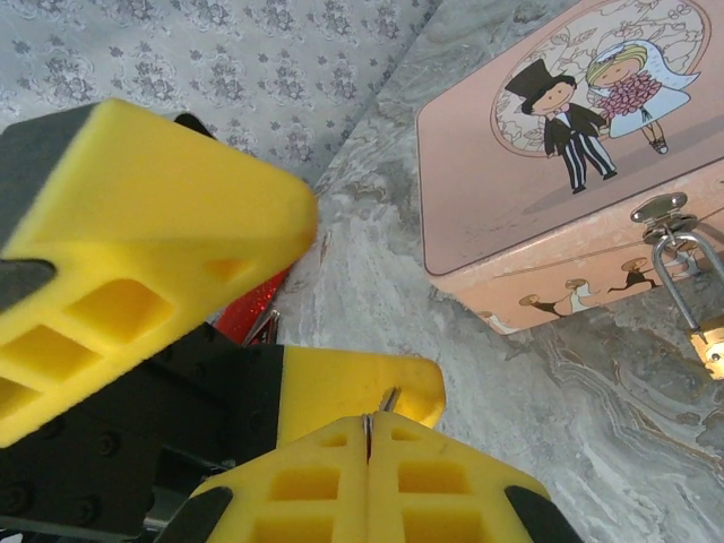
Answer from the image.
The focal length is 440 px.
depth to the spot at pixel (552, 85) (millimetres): 270
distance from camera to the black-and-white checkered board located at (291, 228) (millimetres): Black-and-white checkered board not visible.
